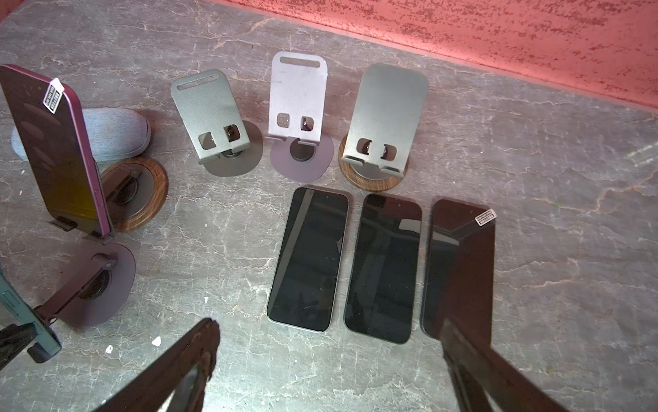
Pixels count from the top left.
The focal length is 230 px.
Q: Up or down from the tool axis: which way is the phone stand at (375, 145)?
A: up
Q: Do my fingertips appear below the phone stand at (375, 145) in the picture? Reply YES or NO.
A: YES
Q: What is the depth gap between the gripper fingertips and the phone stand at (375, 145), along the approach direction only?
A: approx. 18.6 centimetres
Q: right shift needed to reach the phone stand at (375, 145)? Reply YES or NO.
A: YES
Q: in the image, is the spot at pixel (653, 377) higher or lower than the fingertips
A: lower
